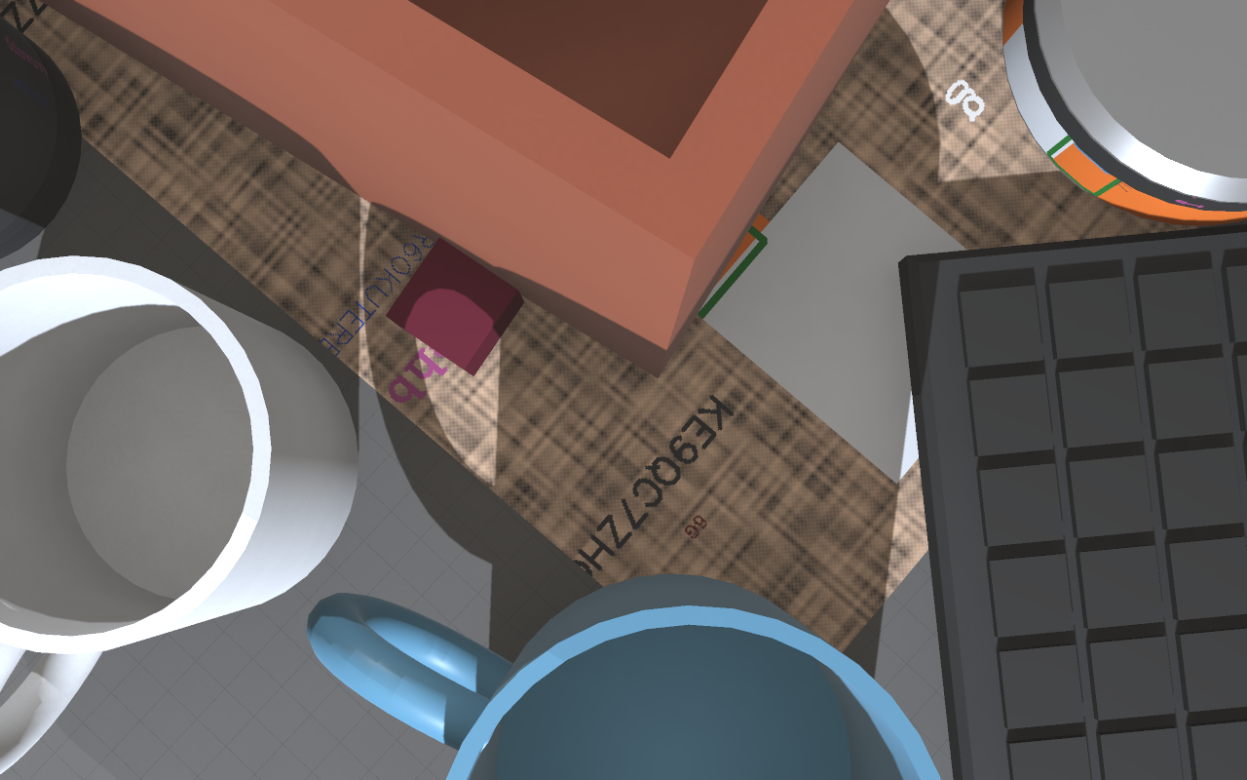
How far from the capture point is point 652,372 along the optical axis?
1.078 feet

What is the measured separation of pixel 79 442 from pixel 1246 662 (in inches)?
10.01

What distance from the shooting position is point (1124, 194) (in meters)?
0.321

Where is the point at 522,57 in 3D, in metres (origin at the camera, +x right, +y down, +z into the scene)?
(-0.023, -0.075, 0.336)

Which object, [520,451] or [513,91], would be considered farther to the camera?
[520,451]

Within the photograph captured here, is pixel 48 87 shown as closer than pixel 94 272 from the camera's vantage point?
No

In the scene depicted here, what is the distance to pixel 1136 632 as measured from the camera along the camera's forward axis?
316mm

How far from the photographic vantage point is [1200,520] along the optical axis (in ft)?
1.032

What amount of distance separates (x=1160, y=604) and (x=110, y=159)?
24.9 centimetres

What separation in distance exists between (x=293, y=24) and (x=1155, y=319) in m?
0.212

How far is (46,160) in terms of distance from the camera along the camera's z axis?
31.9 cm

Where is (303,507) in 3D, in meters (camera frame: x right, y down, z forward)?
(-0.060, 0.022, 0.282)

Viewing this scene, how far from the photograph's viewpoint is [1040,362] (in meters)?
0.320

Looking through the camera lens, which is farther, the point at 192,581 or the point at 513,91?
the point at 192,581

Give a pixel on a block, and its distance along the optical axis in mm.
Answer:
[456,306], 315 mm

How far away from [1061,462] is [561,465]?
108 mm

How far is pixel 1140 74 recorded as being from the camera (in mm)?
303

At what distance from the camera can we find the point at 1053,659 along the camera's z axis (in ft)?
1.026
